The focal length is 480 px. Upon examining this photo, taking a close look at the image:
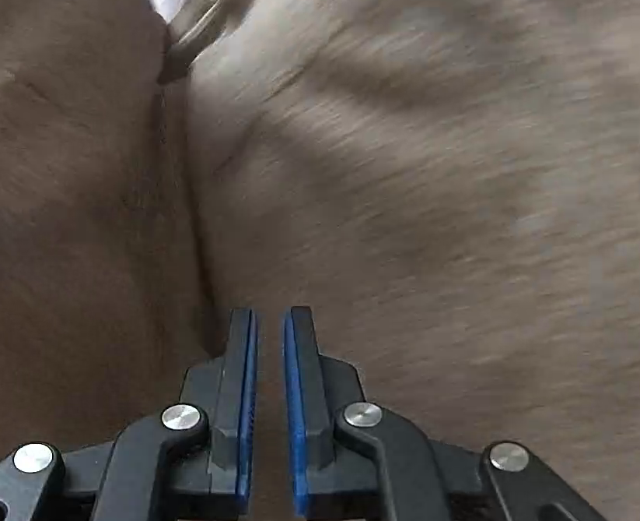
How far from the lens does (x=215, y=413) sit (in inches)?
3.43

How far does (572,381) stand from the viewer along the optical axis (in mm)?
104

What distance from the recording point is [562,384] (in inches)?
4.15

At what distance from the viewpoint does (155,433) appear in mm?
80

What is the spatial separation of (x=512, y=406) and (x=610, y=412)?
0.092 feet

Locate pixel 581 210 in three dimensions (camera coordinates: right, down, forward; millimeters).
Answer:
(66, -10, 107)

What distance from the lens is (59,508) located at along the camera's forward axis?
2.49 inches

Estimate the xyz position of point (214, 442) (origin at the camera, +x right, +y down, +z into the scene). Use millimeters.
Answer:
(-18, 34, 81)

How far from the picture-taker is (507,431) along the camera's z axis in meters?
0.117

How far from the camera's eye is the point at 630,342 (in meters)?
0.091

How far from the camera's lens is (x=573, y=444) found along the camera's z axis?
102 millimetres

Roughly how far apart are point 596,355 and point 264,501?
13.5 centimetres

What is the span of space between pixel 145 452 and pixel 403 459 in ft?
0.143

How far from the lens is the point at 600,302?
0.098m

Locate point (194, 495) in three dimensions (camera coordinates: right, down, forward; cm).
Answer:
(-2.0, 4.1, 7.3)
